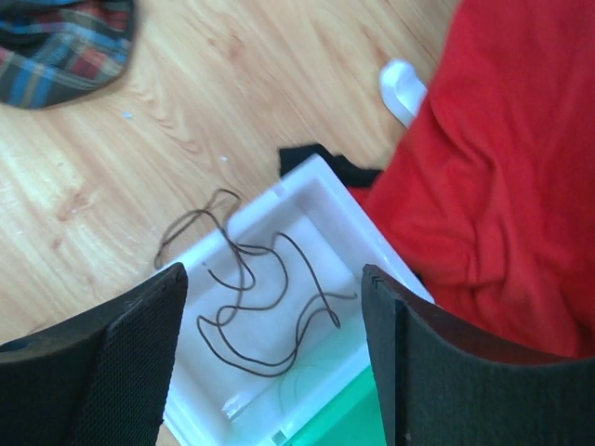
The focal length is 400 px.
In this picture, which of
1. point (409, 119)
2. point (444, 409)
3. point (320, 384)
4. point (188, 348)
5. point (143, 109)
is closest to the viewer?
point (444, 409)

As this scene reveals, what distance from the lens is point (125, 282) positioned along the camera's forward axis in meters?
0.295

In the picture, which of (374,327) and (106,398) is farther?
(374,327)

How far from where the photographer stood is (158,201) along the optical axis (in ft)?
1.011

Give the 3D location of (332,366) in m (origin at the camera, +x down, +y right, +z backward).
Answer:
(0.093, 0.023, -0.260)

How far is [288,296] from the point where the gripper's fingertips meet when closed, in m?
0.168

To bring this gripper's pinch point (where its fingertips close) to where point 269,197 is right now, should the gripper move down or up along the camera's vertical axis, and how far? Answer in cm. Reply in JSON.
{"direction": "up", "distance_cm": 3.4}

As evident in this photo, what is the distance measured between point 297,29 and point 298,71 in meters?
0.040

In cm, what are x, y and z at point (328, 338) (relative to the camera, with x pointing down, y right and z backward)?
(9.0, 2.4, -31.1)

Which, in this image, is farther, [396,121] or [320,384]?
[396,121]

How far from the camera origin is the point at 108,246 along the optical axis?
297mm

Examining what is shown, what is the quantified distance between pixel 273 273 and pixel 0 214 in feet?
0.677

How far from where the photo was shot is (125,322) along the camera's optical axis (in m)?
0.089

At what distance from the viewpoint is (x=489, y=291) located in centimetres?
30.3

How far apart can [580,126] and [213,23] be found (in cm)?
28.9

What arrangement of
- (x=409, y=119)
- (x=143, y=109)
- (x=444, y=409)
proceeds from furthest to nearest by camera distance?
1. (x=409, y=119)
2. (x=143, y=109)
3. (x=444, y=409)

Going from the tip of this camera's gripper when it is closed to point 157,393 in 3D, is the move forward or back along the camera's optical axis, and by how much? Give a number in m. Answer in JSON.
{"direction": "back", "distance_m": 0.037}

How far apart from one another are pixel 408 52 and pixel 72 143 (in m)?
0.299

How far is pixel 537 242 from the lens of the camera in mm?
315

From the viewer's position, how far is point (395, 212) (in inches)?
11.51

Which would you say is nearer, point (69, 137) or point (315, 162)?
point (315, 162)

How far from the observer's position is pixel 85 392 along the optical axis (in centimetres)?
7.2

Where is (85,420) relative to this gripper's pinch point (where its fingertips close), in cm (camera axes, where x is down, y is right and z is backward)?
(1.8, -3.1, 7.6)

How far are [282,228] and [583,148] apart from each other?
0.213 m

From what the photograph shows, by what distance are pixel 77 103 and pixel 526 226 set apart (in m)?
0.363

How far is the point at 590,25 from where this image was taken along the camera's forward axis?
0.239 m

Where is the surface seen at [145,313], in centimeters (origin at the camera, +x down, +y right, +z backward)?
(2.3, -3.9, -10.2)
